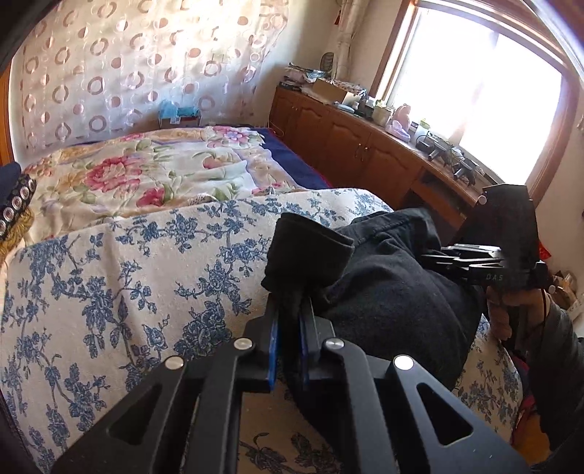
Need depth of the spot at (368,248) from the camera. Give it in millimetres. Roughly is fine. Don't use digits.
Two hundred three millimetres
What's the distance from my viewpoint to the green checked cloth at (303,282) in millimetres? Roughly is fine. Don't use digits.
Green checked cloth not found
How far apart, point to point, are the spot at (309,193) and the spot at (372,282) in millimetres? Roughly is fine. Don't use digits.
One hundred seventy-nine millimetres
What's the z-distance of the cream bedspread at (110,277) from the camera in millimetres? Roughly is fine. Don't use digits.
One hundred thirty-eight millimetres
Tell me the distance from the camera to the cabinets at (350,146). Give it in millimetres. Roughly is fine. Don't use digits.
One thousand three hundred eighteen millimetres
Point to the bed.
(153,171)
